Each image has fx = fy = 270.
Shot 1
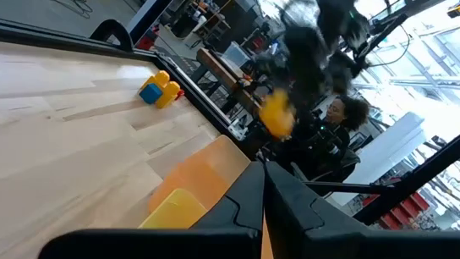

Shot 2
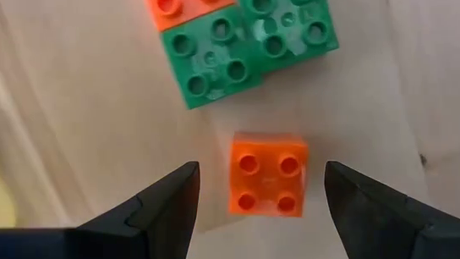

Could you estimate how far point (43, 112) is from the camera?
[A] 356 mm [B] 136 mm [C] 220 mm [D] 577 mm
[B] 136 mm
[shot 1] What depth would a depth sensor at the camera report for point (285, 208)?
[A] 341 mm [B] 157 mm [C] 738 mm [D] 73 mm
[D] 73 mm
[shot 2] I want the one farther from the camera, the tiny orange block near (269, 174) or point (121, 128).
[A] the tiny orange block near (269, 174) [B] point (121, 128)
[B] point (121, 128)
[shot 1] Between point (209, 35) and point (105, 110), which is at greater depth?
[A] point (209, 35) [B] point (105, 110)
[A] point (209, 35)
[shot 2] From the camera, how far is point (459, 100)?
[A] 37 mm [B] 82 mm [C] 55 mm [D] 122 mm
[D] 122 mm
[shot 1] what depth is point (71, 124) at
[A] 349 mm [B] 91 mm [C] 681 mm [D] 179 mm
[A] 349 mm
